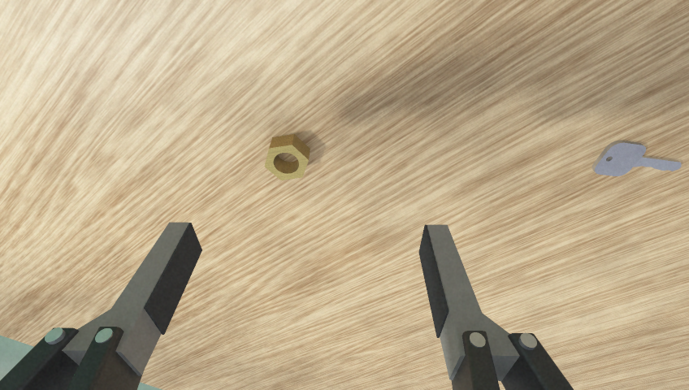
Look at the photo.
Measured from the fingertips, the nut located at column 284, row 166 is 90 millimetres away.
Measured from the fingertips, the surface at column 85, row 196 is 206 millimetres away.
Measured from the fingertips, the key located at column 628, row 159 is 227 millimetres away.
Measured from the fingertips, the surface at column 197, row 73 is 120 millimetres away.
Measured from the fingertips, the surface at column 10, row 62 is 198 millimetres away.
